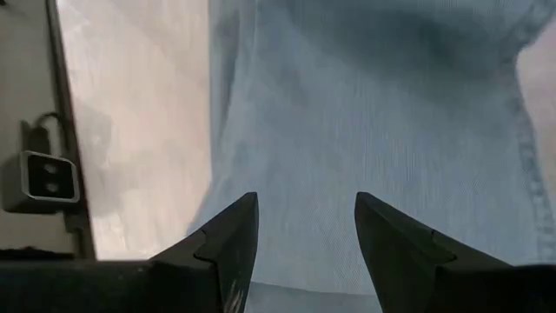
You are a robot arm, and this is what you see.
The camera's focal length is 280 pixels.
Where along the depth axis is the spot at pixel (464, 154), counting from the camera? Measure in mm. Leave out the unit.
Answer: 205
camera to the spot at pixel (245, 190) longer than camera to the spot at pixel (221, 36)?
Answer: no
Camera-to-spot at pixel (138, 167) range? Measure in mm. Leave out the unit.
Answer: 266
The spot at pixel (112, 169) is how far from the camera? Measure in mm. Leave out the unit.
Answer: 271
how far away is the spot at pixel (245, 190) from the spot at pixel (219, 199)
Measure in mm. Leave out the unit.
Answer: 24
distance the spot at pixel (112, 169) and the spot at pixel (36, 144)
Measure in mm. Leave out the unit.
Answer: 67
